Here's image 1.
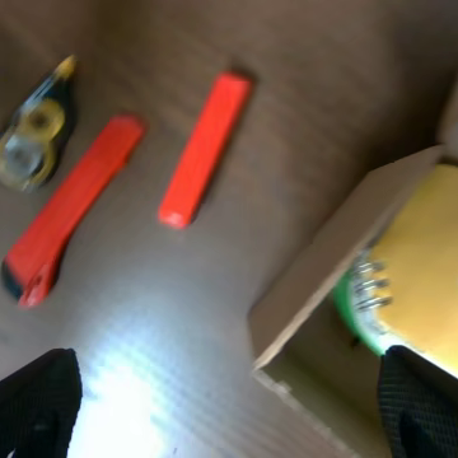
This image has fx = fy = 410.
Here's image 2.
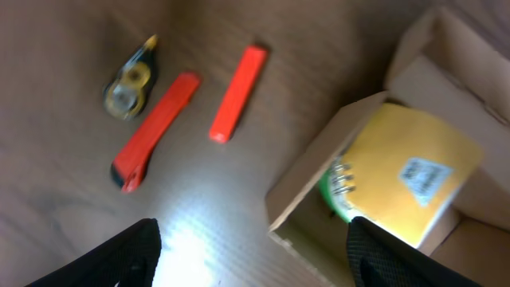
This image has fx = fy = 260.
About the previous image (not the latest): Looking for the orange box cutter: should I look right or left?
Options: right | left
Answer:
left
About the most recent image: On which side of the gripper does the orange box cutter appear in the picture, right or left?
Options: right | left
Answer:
left
